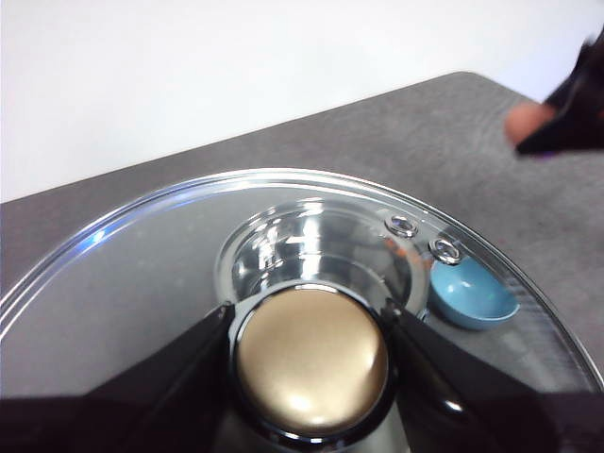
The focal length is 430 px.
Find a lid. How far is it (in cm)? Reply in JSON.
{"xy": [106, 329], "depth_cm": 16.6}
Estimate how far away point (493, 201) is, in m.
0.77
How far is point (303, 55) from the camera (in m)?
0.92
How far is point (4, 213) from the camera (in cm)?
76.0
